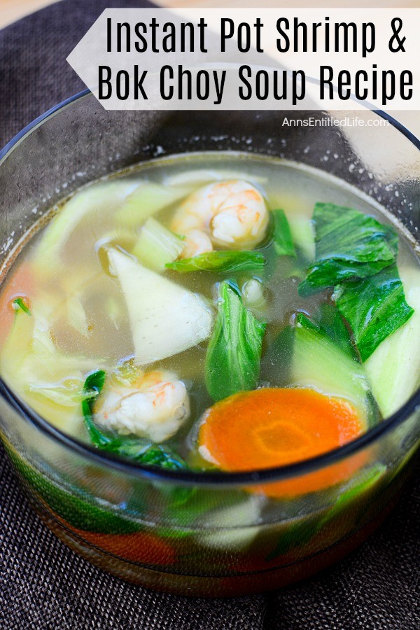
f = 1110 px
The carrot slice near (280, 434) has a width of 3 cm.
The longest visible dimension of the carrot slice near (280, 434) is 5 cm.
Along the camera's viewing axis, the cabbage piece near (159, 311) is 37 cm out.
